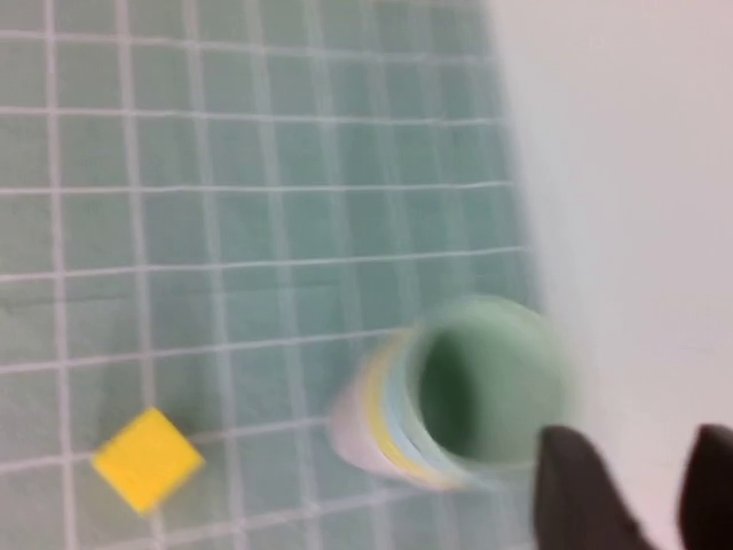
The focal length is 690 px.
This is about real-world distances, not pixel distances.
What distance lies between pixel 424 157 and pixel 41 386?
0.932 feet

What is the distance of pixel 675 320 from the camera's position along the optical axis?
388 mm

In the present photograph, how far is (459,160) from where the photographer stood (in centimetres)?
49.9

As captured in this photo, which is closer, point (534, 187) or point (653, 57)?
point (653, 57)

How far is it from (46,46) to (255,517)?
0.303 metres

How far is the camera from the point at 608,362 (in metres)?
0.434

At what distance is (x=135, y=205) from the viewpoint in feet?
1.334

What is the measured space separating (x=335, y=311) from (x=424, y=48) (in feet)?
0.723

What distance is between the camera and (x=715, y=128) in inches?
14.33

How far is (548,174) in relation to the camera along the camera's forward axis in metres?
0.485

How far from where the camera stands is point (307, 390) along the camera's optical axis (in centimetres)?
41.3

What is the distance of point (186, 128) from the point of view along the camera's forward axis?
43.2 centimetres

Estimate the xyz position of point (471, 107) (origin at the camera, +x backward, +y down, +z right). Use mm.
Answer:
(-519, -133, 85)

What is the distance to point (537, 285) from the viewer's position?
0.490 m

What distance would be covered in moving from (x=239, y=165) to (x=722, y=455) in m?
0.371

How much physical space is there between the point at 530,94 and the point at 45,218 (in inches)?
13.19

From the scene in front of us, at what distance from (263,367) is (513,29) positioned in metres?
0.317

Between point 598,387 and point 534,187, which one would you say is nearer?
point 598,387

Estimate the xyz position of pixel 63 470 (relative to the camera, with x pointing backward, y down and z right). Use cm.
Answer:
(-35.2, 9.4, -14.8)

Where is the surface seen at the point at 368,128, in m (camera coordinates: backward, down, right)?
(-0.479, -0.108, 0.007)

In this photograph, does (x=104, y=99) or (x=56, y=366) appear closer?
(x=56, y=366)

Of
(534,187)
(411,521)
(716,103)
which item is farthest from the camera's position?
(534,187)

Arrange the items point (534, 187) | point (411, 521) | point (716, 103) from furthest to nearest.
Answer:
point (534, 187)
point (411, 521)
point (716, 103)
